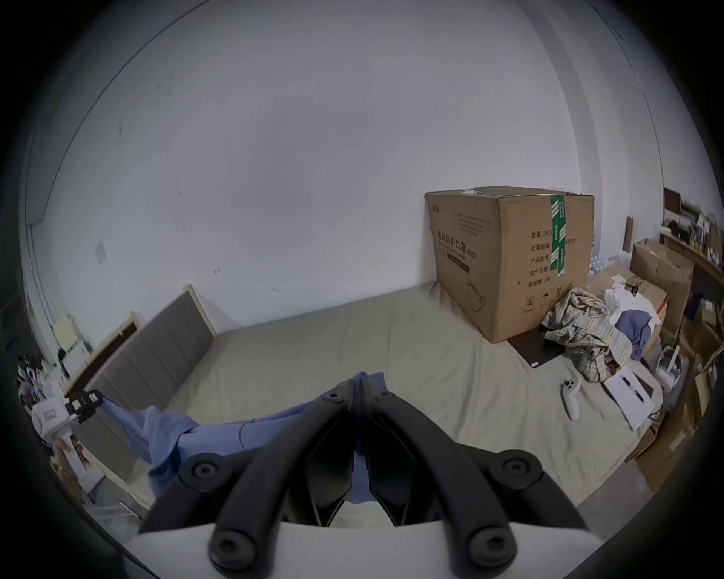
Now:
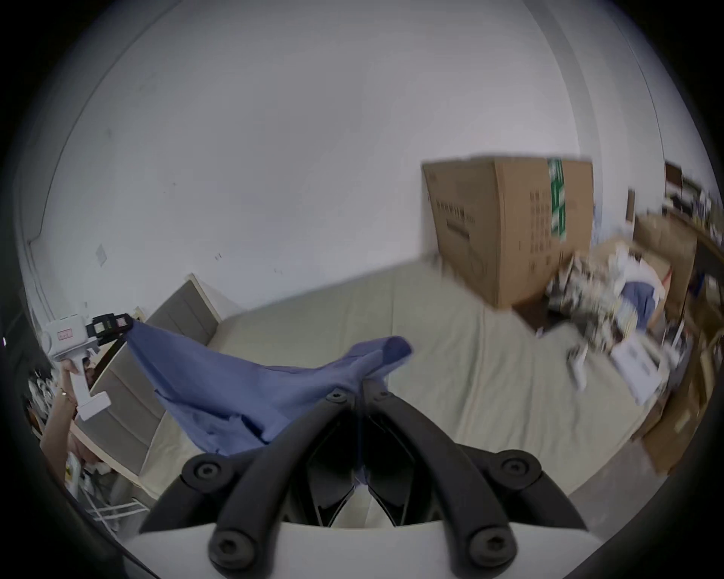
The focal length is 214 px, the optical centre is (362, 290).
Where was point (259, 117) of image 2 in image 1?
[268, 133]
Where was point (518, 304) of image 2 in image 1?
[514, 338]
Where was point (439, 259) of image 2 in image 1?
[437, 289]
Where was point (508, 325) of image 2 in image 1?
[504, 358]
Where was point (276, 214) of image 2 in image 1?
[278, 233]
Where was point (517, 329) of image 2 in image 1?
[512, 362]
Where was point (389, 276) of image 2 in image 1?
[387, 302]
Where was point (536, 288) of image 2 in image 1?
[532, 323]
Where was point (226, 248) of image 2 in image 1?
[226, 263]
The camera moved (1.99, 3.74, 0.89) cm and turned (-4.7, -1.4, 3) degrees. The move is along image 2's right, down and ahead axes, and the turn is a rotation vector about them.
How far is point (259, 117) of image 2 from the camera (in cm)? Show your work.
In image 1: (268, 133)
Lens distortion: too large to triangulate
Depth by eye ≈ 73.9 cm
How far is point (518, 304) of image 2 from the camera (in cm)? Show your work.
In image 1: (514, 338)
Lens distortion: too large to triangulate
Depth by eye ≈ 63.0 cm
